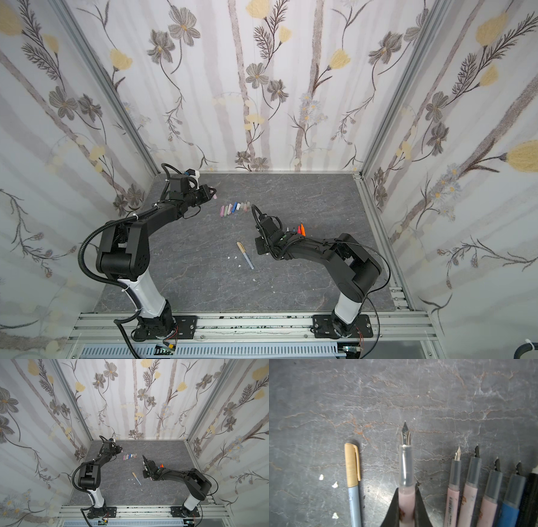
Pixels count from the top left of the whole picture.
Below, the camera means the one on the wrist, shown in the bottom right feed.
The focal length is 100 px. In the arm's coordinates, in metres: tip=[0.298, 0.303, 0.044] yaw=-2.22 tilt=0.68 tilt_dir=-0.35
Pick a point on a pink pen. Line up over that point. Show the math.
Pink pen: at (406, 498)
Going straight down, the gripper lands at: (411, 485)
Error right in the image ≈ 0.006 m (as if seen from straight overhead; perspective puts the point's pixel left of the landing spot)
Error up in the image ≈ 0.005 m (as if seen from straight overhead; perspective puts the point's pixel below the landing spot)
Image right, in the arm's axes = (cos(yaw), sin(yaw)) = (cos(-2.22), sin(-2.22)) = (-0.605, -0.797)
Image up, in the arm's axes = (-sin(yaw), cos(yaw)) = (0.797, -0.605)
Move = error right · image right + error up · image up = 0.006 · (-0.605, -0.797) + 0.005 · (0.797, -0.605) = (0.000, -0.008) m
New position = tip + move = (0.298, 0.303) + (0.000, -0.008) = (0.298, 0.295) m
Length of the move = √(0.000² + (-0.008)²) = 0.008 m
Lined up already (within 0.02 m)? 0.008 < 0.02, so yes
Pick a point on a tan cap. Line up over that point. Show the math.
Tan cap: at (352, 465)
Going straight down, the gripper lands at: (411, 485)
Error right in the image ≈ -0.082 m
Error up in the image ≈ 0.025 m
Image right, in the arm's axes = (cos(yaw), sin(yaw)) = (cos(-2.22), sin(-2.22)) = (-0.605, -0.797)
Image up, in the arm's axes = (-sin(yaw), cos(yaw)) = (0.797, -0.605)
Move = error right · image right + error up · image up = -0.082 · (-0.605, -0.797) + 0.025 · (0.797, -0.605) = (0.070, 0.050) m
New position = tip + move = (0.298, 0.303) + (0.070, 0.050) = (0.368, 0.353) m
Length of the move = √(0.070² + 0.050²) = 0.086 m
Lined up already (within 0.02 m)? 0.086 ≥ 0.02, so no
